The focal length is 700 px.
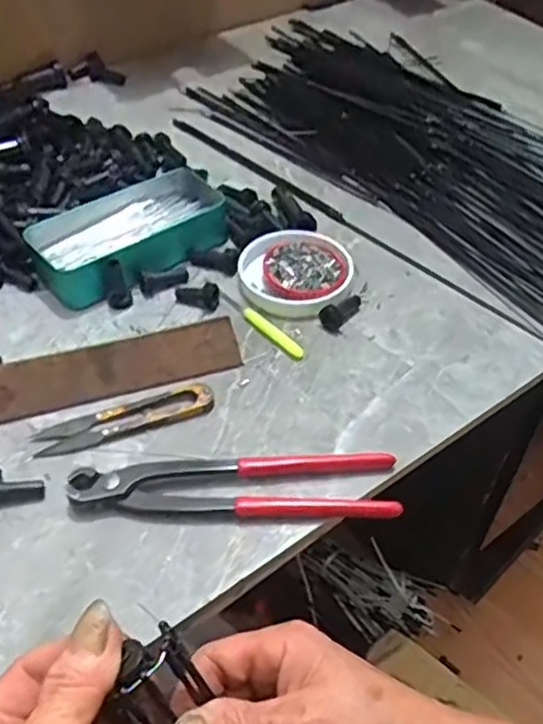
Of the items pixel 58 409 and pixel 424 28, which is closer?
pixel 58 409

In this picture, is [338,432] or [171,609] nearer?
[171,609]

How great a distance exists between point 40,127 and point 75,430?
38.2 centimetres

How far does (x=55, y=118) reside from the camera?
75.9cm

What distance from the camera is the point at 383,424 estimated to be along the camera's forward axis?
1.553 ft

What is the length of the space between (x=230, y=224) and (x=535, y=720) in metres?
0.964

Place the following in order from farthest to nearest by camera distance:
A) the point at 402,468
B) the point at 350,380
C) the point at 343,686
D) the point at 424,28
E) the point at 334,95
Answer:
1. the point at 424,28
2. the point at 334,95
3. the point at 350,380
4. the point at 402,468
5. the point at 343,686

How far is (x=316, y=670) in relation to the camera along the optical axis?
0.288 meters

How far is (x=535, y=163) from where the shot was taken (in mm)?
701

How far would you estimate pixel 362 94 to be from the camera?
0.764 meters

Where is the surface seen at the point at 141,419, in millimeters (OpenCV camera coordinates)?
(-85, 40, 473)

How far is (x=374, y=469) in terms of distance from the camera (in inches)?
17.55

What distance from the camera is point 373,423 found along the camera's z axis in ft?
1.558

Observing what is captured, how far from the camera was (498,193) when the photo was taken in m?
0.669

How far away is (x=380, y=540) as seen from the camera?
42.21 inches

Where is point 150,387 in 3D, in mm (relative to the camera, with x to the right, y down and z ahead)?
(-84, 20, 501)

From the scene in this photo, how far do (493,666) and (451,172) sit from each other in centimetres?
85.0

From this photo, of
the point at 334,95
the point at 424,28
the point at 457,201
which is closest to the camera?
the point at 457,201

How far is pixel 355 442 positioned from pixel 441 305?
0.171m

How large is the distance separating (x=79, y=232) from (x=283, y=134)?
251 mm

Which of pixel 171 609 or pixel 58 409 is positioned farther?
pixel 58 409

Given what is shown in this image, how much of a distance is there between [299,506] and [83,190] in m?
0.381

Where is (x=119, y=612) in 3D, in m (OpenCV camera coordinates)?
(-0.085, 0.141, 0.383)
